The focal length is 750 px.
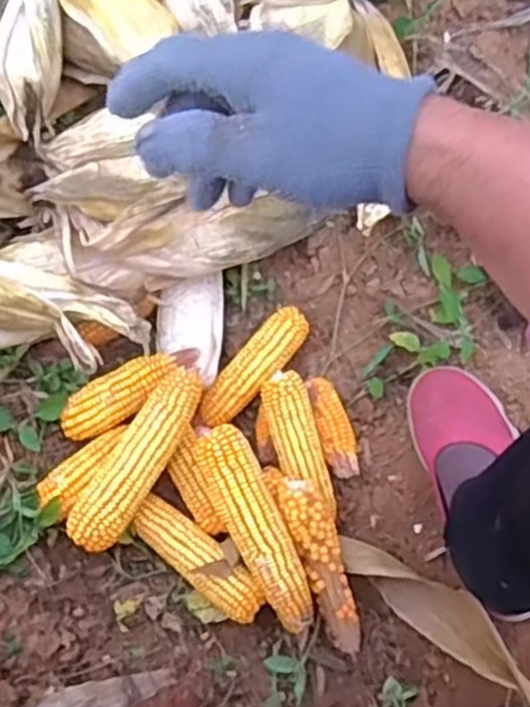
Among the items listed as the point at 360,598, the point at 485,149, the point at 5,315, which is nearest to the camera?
the point at 485,149

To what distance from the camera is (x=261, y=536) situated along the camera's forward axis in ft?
2.26

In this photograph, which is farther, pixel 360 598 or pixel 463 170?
pixel 360 598

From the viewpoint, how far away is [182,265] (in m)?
0.74

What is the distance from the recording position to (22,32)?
31.18 inches

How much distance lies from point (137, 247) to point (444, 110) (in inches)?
17.68

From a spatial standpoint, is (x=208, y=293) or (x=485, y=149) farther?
(x=208, y=293)

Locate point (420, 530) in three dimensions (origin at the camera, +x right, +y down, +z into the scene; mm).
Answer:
(160, 183, 771)

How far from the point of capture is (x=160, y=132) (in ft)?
1.05

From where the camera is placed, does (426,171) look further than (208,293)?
No

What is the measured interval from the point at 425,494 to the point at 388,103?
1.813ft

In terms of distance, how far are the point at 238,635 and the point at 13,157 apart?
21.06 inches

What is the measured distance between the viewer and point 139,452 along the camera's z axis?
0.69 metres

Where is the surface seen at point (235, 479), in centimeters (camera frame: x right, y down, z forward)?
(-2.7, 11.7, 69.0)

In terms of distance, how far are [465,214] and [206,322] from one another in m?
0.50

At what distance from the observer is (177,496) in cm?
74.1

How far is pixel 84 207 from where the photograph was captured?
0.71 m

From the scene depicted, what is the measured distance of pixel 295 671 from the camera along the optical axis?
74.2 cm

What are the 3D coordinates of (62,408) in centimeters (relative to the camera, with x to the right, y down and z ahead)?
(-20.1, 5.4, 73.8)

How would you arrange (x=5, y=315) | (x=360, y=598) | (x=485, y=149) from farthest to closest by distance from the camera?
(x=360, y=598), (x=5, y=315), (x=485, y=149)

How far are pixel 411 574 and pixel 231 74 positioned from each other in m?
0.56

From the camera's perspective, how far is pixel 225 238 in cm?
75.1

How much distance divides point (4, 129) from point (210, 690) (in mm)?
598
